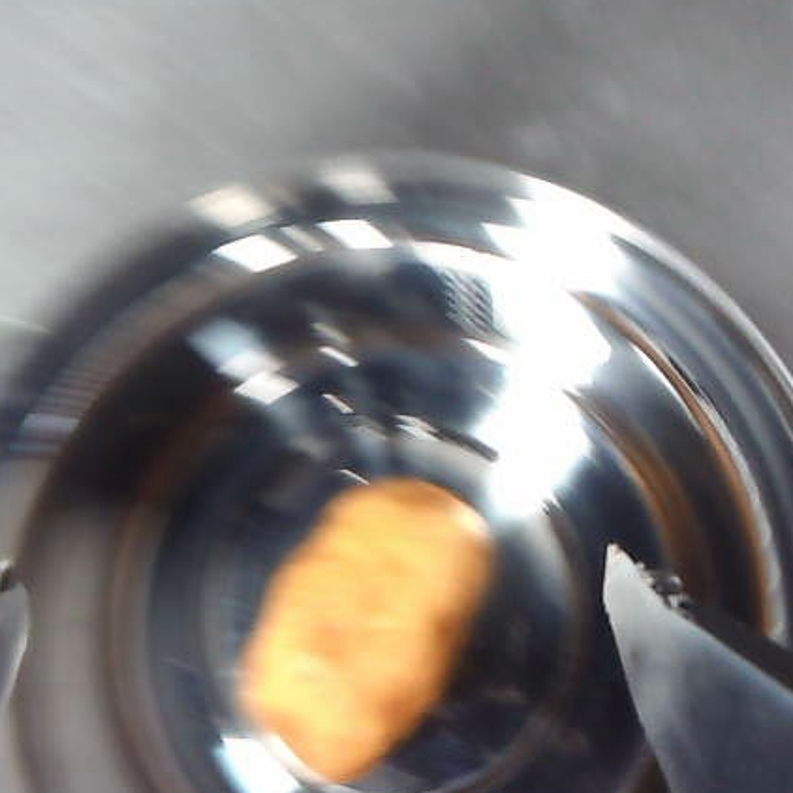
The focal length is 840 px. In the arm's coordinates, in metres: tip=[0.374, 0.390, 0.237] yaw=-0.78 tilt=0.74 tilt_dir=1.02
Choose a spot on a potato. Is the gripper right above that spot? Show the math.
Potato: pixel (367, 624)
Spot straight below the gripper: (399, 648)
Gap right in the picture ≈ -0.008 m
Gap up in the picture ≈ 0.007 m
Picture right, in the arm's axes = (cos(yaw), sin(yaw)) = (cos(-0.78), sin(-0.78)) = (0.711, -0.703)
Picture up, in the arm's axes = (-sin(yaw), cos(yaw)) = (0.703, 0.711)
Move = gap right × picture right + gap up × picture up = -0.008 × (0.711, -0.703) + 0.007 × (0.703, 0.711) = (-0.001, 0.011) m
Goal = tip + move = (0.374, 0.390) + (-0.001, 0.011) = (0.373, 0.401) m
Distance to move = √((-0.001)² + 0.011²) = 0.011 m
Lined up (within 0.02 m)? 0.011 < 0.02, so yes
